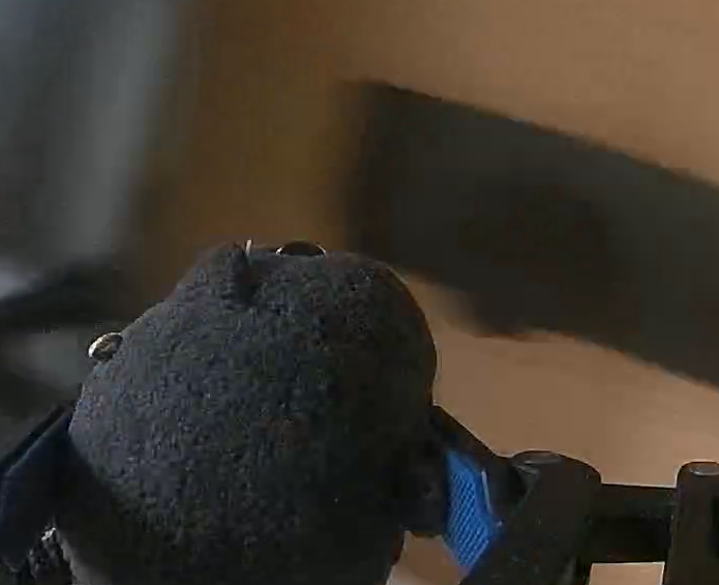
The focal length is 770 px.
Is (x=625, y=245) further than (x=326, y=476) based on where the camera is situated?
Yes

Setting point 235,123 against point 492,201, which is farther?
point 235,123

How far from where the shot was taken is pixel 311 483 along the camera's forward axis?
10.6cm

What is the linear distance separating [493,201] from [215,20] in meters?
0.16

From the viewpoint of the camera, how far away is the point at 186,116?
368mm

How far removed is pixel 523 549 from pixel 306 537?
0.04 m

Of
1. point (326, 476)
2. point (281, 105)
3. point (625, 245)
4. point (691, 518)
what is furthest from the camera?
point (281, 105)

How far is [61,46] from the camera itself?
9.95 inches

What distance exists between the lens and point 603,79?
0.29 metres

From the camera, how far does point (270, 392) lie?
107mm

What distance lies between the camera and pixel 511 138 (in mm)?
308

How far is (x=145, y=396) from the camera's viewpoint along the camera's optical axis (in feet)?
0.36

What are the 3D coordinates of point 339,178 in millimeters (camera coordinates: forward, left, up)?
(345, 9, 51)

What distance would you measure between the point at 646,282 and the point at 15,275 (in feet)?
0.83

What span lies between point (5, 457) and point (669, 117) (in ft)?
0.89

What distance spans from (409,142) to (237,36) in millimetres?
100

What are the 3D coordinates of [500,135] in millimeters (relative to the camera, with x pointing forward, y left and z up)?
(309, -59, 63)

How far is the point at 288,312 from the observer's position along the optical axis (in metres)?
0.11

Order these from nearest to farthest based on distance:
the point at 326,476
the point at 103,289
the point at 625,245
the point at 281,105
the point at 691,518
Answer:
the point at 691,518
the point at 326,476
the point at 103,289
the point at 625,245
the point at 281,105

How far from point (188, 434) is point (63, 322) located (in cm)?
18.5

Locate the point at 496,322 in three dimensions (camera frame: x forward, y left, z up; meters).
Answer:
(0.334, -0.060, -0.013)

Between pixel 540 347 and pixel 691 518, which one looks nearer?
pixel 691 518

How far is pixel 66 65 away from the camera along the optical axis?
253 millimetres
